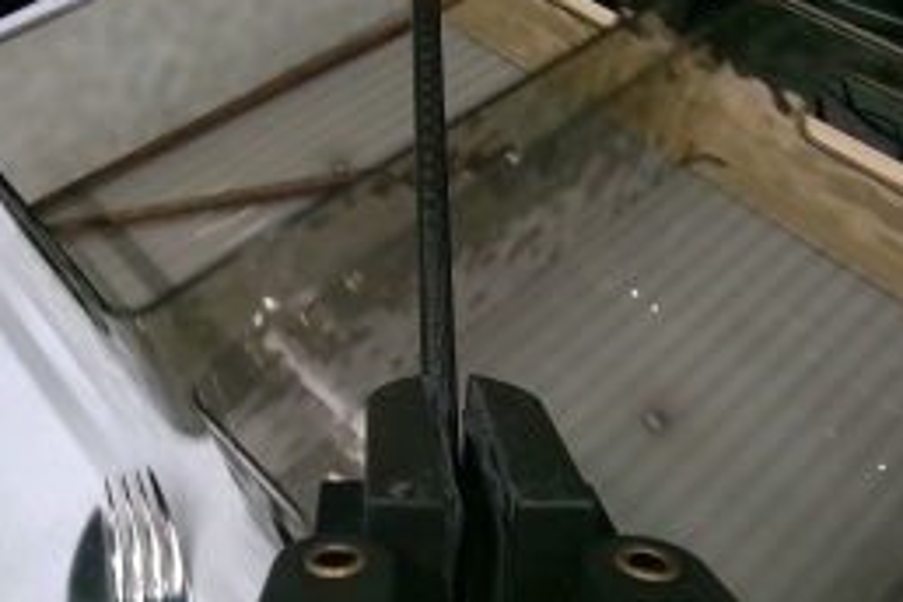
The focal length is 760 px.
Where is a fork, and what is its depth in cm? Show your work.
Position in the image: (141, 540)
Opposite edges: (108, 582), (184, 571)
Size in pixels = sqrt((184 - 108)^2 + (582 - 571)^2) = 77 px
Physical size: about 2.5 cm
Depth = focal length * physical size / size in pixels = 760 * 2.5 / 77 = 24.7 cm
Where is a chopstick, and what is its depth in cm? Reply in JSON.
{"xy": [379, 36], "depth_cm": 39.2}
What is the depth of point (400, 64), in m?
0.384
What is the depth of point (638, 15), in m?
0.278
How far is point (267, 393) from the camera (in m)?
0.229
